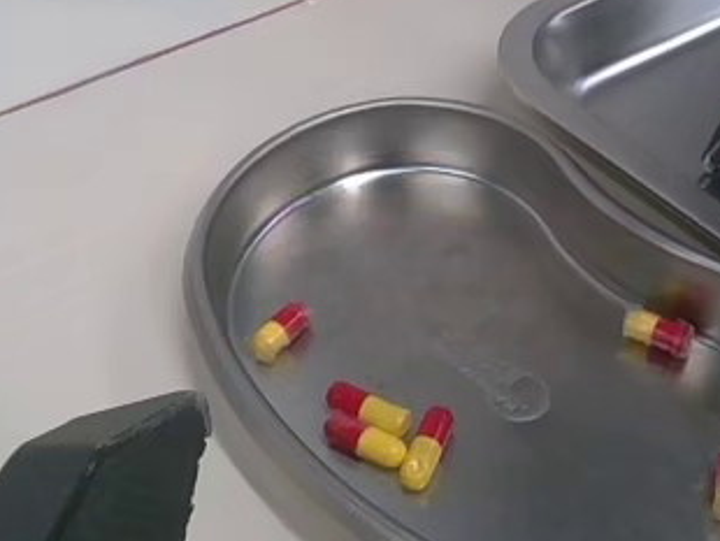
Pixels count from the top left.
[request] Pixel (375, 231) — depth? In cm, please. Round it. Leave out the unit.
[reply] 27
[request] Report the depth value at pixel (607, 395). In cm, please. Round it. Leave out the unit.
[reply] 22
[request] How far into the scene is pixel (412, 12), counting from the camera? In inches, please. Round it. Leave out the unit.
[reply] 14
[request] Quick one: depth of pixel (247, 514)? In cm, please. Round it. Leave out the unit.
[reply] 20
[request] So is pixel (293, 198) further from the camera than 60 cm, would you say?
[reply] No.
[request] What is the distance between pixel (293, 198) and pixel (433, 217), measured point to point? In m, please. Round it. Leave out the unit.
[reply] 0.04
